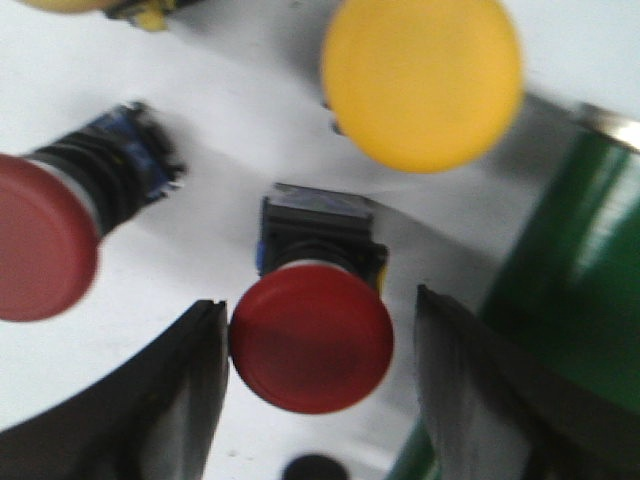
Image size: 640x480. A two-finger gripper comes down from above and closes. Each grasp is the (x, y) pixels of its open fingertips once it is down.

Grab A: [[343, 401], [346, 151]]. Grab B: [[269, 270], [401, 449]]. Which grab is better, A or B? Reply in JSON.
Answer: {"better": "A", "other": "finger_hits_object"}

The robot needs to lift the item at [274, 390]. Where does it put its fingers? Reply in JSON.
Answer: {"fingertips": [[211, 287], [416, 289]]}

